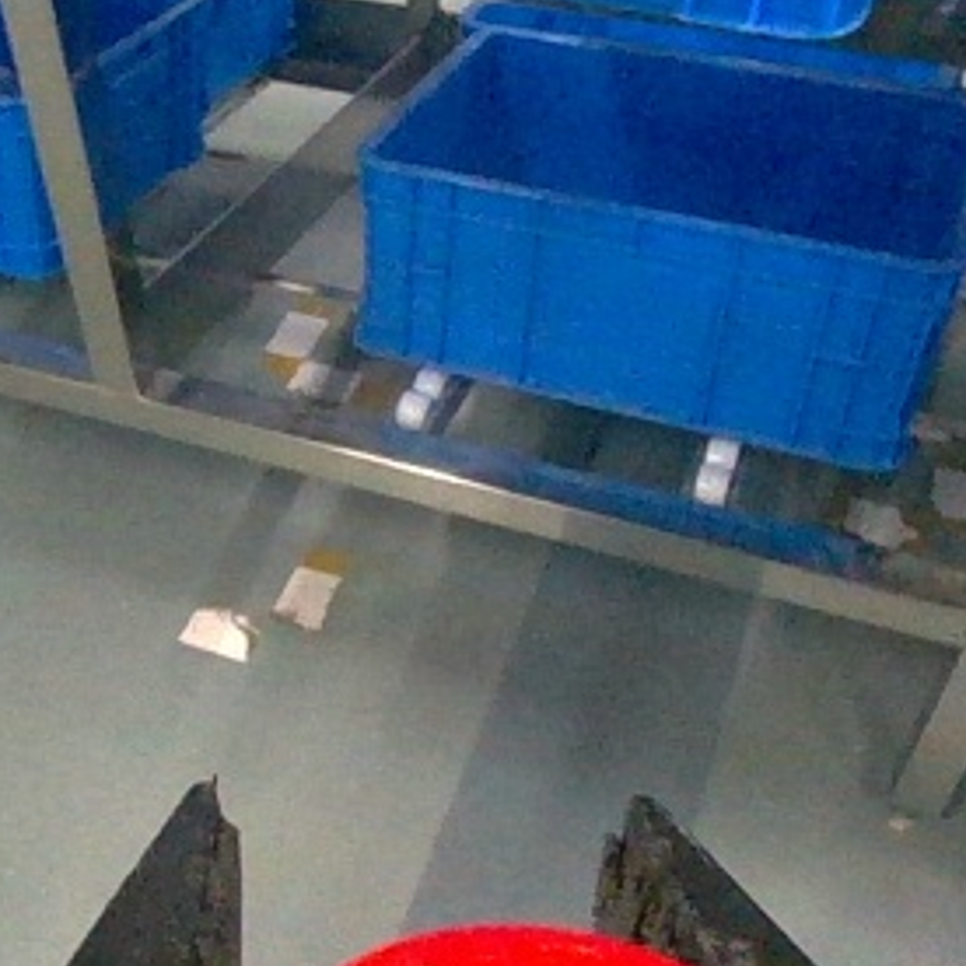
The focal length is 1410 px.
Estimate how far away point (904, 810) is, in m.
1.09
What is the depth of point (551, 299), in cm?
102.5
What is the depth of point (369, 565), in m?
1.31
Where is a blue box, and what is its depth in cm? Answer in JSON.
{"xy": [684, 239], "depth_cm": 95.3}
